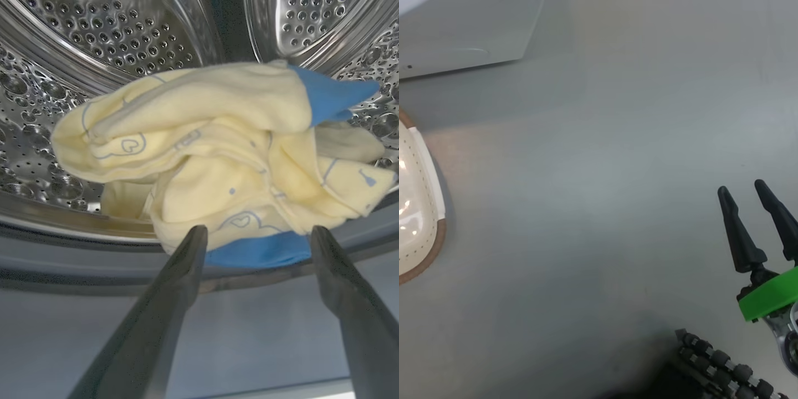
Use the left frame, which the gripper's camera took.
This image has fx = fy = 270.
- 3D dist pixel (45, 249) to pixel (33, 249): 0.4 centimeters
- camera depth of pixel (26, 249): 13.4 centimeters
- pixel (45, 249) distance from viewpoint: 13.8 centimeters
- 3D distance between pixel (77, 261) and pixel (31, 262): 1.8 centimeters
- pixel (24, 237) to pixel (26, 249) straight line: 0.5 centimeters
